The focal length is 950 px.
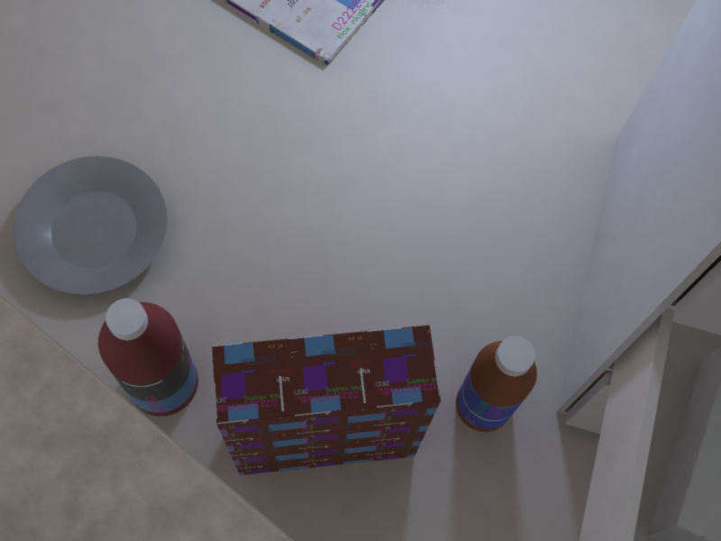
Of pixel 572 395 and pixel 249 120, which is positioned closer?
pixel 572 395

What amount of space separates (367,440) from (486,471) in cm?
15.3

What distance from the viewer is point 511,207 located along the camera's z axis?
3.264 ft

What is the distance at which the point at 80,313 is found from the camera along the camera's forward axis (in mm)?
933

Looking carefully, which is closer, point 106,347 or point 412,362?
point 412,362

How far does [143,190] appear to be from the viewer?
3.185 feet

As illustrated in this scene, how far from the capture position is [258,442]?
75.6 cm

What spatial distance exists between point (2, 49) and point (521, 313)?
0.631 meters

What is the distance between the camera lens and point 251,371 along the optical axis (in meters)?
0.698

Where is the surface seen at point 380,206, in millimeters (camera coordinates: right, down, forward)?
(21, -67, 990)

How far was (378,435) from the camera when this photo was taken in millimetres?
783

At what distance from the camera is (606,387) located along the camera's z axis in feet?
2.548

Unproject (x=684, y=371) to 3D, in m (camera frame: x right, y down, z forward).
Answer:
(0.262, 0.082, 0.769)

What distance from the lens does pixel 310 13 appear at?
1.063m

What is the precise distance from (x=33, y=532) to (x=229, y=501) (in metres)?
0.337

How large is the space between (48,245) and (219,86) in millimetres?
252

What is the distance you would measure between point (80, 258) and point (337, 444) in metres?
0.341

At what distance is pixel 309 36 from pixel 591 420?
0.512 metres

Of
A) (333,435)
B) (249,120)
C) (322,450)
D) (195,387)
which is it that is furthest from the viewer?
(249,120)

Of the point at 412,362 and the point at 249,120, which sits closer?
the point at 412,362

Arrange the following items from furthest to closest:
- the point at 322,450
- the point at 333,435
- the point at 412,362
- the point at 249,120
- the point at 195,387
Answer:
1. the point at 249,120
2. the point at 195,387
3. the point at 322,450
4. the point at 333,435
5. the point at 412,362

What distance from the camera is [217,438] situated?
0.892 meters

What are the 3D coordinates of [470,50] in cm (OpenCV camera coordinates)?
(12.3, -24.6, 106.7)
